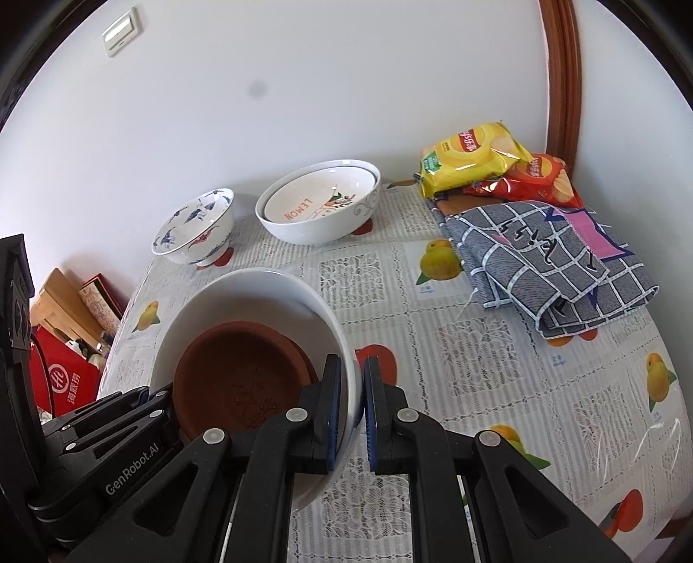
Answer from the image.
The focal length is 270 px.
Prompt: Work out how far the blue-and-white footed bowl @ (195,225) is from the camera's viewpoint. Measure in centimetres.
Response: about 46.2 cm

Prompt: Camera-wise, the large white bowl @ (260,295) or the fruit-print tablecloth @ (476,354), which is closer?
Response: the large white bowl

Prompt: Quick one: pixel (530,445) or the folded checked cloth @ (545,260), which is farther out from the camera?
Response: the folded checked cloth @ (545,260)

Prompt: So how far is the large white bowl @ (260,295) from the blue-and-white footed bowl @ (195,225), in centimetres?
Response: about 44.7 cm

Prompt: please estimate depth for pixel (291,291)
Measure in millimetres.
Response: about 125 mm

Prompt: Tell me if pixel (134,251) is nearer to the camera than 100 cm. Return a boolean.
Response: true

